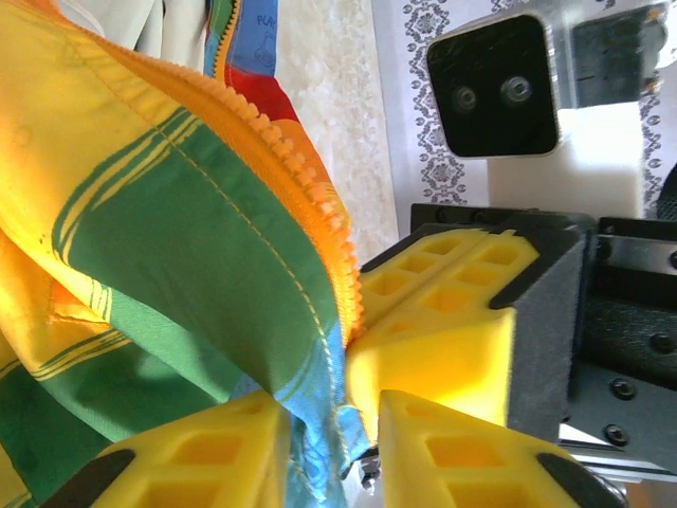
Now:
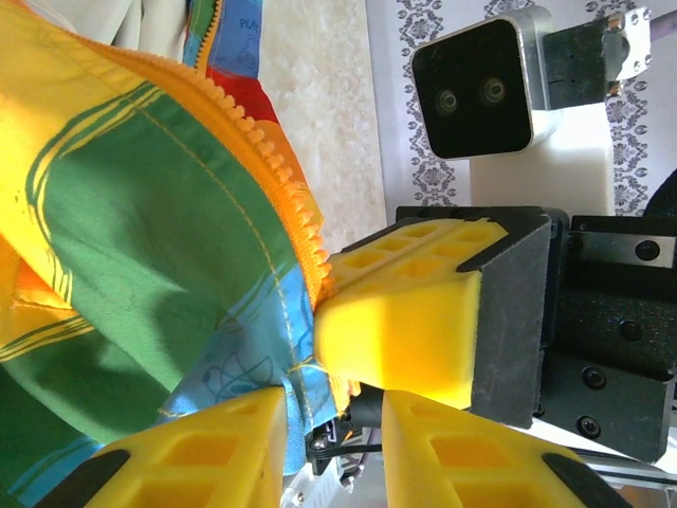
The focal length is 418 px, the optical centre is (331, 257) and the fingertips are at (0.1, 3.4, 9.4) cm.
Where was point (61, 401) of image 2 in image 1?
[104, 419]
